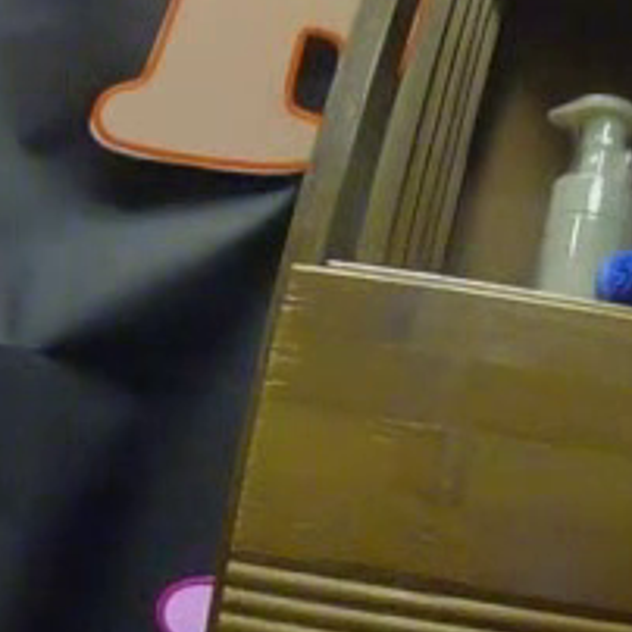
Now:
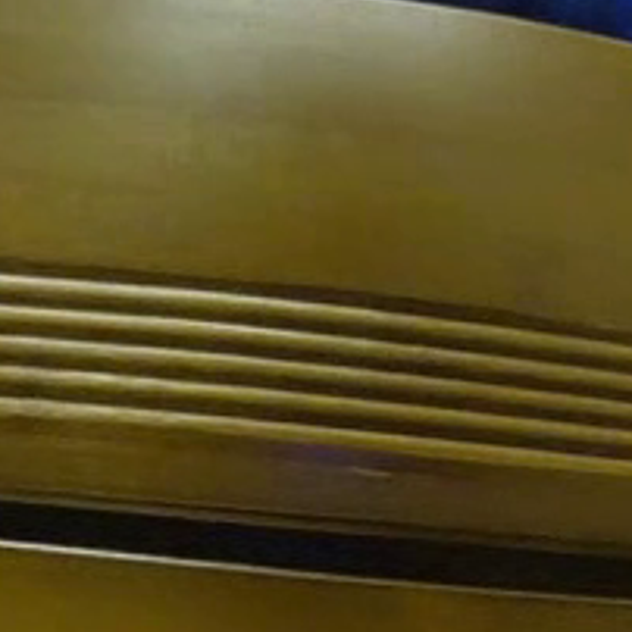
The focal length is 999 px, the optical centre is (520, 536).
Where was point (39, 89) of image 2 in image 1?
[518, 433]
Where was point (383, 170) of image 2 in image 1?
out of view
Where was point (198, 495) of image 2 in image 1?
out of view
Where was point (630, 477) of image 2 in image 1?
out of view
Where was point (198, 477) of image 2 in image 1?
out of view
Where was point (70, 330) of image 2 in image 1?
out of view
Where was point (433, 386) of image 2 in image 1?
out of view
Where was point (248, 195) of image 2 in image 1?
out of view
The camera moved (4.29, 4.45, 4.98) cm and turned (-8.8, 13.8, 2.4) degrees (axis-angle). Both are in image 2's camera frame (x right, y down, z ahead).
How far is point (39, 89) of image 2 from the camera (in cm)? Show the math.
Same point in image 1: (518, 433)
Lens distortion: too large to triangulate
Depth by eye ≈ 17.4 cm
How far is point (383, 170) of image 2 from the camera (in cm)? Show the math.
Same point in image 1: out of view, so can't triangulate
Depth by eye ≈ 19.5 cm
